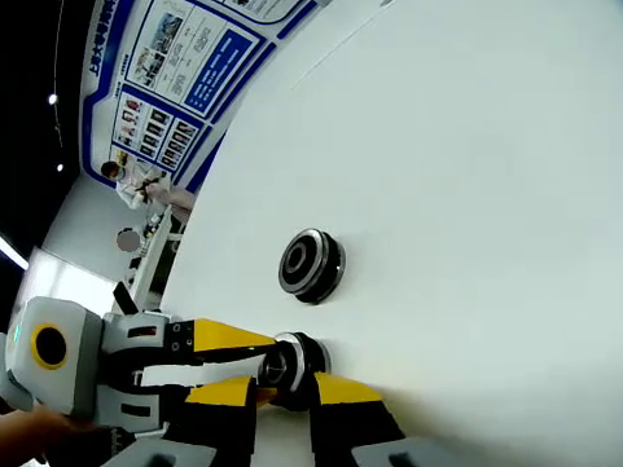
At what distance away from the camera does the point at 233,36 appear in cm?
175.3

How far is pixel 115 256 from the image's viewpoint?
3.33 m

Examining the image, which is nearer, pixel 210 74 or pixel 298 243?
pixel 298 243

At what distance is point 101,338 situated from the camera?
137 millimetres

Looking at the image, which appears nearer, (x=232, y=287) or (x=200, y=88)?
(x=232, y=287)

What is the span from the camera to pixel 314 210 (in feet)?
0.70

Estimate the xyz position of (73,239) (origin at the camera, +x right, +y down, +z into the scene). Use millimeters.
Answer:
(-3555, 39, 2986)

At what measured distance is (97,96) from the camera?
2102 mm

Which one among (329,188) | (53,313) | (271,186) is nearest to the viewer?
(53,313)

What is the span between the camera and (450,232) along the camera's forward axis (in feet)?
0.37

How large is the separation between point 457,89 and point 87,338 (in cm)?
28.1

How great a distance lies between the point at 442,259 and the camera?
0.11 meters

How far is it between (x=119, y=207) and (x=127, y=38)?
108.87 inches

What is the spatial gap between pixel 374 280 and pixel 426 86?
0.14 metres

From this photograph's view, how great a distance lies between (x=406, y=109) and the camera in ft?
0.57

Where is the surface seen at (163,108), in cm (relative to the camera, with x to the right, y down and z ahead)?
(-151.3, -136.2, 238.2)

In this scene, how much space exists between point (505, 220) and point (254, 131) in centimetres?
52.2

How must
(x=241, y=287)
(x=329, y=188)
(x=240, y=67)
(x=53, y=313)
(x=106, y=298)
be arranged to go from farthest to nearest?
(x=106, y=298)
(x=240, y=67)
(x=241, y=287)
(x=329, y=188)
(x=53, y=313)

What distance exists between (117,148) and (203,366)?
3.78 m

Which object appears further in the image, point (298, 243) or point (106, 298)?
point (106, 298)

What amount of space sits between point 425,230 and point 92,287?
4.37 meters

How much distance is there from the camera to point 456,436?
6.7 centimetres

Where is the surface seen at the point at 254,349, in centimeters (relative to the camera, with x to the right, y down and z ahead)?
(-2.9, 6.2, 13.4)
